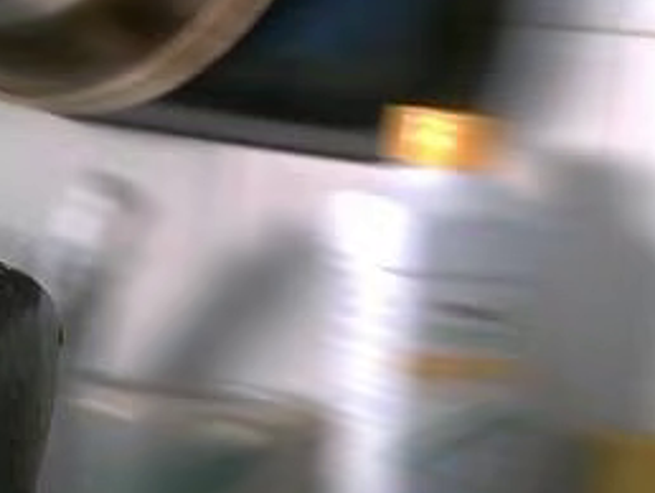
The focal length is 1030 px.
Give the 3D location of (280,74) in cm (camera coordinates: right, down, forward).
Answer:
(-2.2, -7.9, 47.2)

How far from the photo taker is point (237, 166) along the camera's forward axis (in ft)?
1.732

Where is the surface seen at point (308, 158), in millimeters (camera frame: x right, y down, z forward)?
(-10, -45, 522)

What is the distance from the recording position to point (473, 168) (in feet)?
1.418

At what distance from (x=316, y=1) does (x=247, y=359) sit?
0.613 feet

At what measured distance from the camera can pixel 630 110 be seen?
49.4 centimetres

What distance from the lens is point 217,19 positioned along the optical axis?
45.8cm

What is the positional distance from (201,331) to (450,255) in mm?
172

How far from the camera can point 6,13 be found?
0.460 m

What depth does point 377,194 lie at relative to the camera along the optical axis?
0.445 meters

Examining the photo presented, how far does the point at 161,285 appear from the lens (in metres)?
0.537

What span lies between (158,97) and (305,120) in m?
0.073

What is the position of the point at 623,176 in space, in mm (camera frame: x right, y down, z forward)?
(141, -33, 496)

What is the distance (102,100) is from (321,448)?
194 millimetres

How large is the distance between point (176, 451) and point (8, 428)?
0.345m

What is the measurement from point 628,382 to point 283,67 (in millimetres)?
224

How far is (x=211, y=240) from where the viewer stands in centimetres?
53.2

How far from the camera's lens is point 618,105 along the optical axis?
0.494 meters
